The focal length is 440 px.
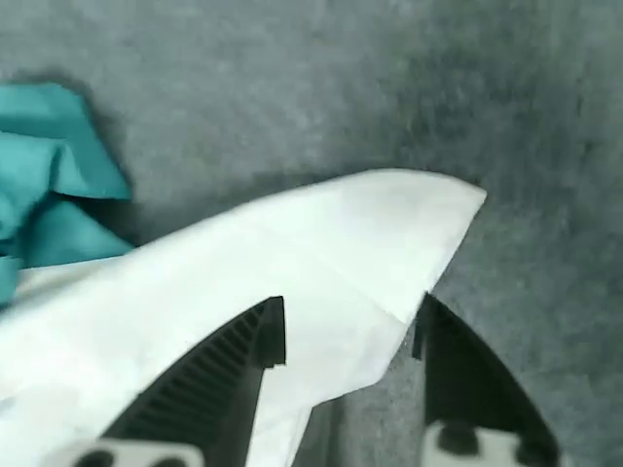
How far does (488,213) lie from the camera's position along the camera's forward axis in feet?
0.654

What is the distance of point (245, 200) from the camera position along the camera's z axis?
224 mm

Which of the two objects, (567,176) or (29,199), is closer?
(567,176)

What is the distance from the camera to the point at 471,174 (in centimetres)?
20.0

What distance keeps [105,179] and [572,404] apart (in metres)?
0.248

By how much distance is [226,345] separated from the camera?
0.357 feet

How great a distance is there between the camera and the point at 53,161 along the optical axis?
0.216 metres

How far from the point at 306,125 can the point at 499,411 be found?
163 mm

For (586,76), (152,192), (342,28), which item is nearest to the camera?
(586,76)

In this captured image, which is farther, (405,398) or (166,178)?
(166,178)

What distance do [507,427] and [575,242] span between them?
14.1cm

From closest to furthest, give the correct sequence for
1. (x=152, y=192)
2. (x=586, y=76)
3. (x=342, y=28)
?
1. (x=586, y=76)
2. (x=342, y=28)
3. (x=152, y=192)

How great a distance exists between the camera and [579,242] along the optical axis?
192 millimetres

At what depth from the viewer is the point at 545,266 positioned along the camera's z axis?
0.640 ft

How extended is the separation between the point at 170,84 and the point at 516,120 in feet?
0.558

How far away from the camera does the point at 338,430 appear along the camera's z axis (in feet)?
0.716

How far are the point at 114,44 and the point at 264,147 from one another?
0.101m

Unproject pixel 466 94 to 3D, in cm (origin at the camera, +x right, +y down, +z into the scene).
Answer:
(7.0, -6.3, 20.0)

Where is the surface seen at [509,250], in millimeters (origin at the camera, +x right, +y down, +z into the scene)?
(89, 8, 198)

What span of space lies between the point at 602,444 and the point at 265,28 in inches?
9.77

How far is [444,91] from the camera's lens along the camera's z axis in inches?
7.97

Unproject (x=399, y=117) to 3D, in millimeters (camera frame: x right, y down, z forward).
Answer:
(41, -55, 207)
